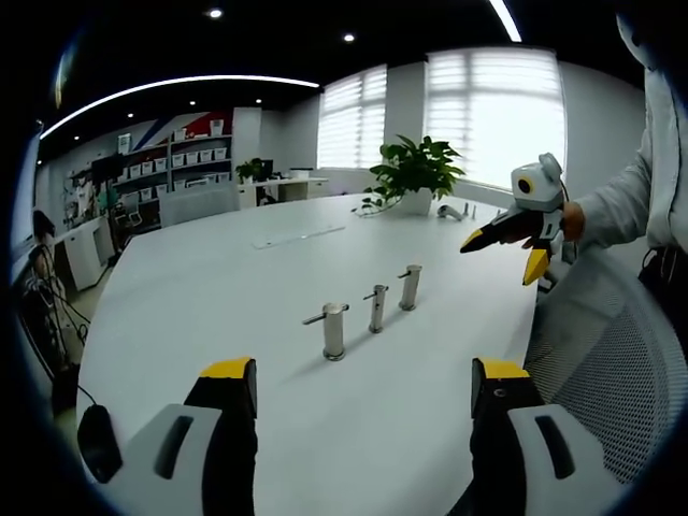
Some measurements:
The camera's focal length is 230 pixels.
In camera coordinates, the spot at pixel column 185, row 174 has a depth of 3.5 metres.
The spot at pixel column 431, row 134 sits 2.4 metres from the camera.
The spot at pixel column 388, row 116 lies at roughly 2.7 metres from the camera.
